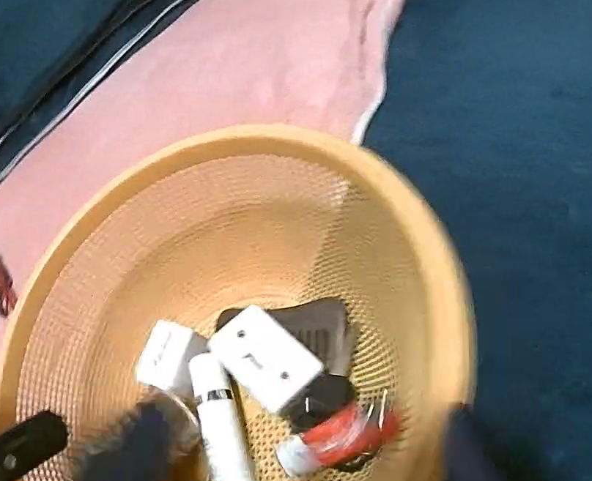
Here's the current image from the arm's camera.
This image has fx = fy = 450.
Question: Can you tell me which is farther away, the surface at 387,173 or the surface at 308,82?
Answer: the surface at 308,82

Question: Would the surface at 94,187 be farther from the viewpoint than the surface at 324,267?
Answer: yes

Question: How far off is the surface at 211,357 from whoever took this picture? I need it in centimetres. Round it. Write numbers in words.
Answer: twenty-seven centimetres

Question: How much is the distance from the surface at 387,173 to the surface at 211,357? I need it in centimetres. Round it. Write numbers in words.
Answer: sixteen centimetres

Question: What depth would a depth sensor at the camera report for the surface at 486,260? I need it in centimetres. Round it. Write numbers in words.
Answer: twenty-six centimetres

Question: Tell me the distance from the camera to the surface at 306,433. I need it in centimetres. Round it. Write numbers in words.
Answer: twenty-three centimetres

